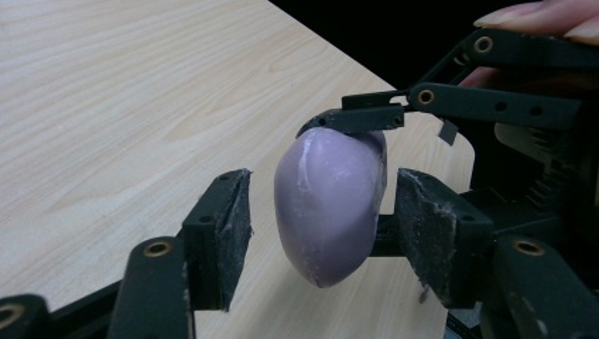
Input: depth of the spot at <240, 256>
Answer in a sentence.
Output: It's about 3.4in away.
Input: depth of the spot at <67, 270>
Answer in a sentence.
Output: It's about 6.6in away.
Input: depth of the spot at <214, 171>
Answer in a sentence.
Output: It's about 9.4in away.
Input: depth of the spot at <115, 112>
Answer in a sentence.
Output: It's about 9.4in away.
